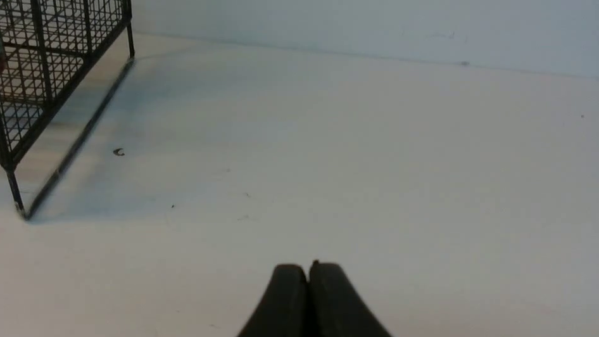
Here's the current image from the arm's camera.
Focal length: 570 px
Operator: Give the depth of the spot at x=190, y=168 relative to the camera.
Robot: It's about 41.0 centimeters away.
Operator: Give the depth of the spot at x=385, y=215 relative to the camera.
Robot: It's about 38.5 centimeters away.
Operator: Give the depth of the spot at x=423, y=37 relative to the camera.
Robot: It's about 56.8 centimeters away.
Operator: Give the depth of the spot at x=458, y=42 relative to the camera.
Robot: It's about 56.9 centimeters away.
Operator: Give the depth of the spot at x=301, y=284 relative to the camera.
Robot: It's about 10.4 centimeters away.
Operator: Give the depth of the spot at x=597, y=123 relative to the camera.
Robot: It's about 50.7 centimeters away.
